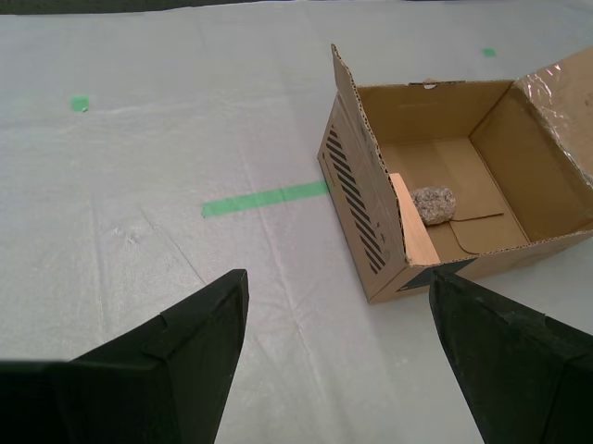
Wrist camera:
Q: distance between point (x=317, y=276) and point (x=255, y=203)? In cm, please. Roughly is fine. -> Somewhere around 9 cm.
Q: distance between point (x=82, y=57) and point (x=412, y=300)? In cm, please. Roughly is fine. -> Somewhere around 44 cm.
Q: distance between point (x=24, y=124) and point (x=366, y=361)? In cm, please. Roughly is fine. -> Somewhere around 40 cm.
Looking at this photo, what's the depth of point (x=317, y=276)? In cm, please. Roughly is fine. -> Around 33 cm.
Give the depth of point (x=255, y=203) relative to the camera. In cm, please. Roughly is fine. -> Around 36 cm.
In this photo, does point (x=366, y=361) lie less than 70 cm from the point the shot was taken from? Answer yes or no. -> Yes
